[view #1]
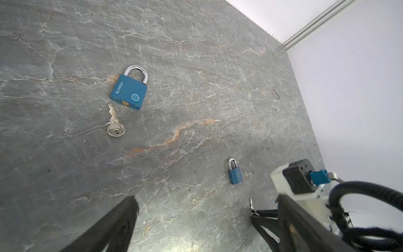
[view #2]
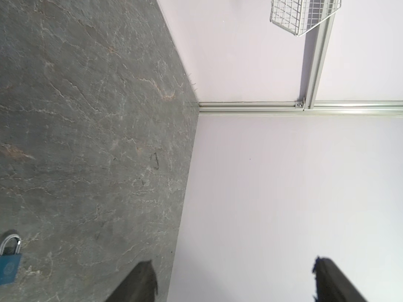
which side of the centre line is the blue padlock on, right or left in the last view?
Left
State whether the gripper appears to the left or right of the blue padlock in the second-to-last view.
Right
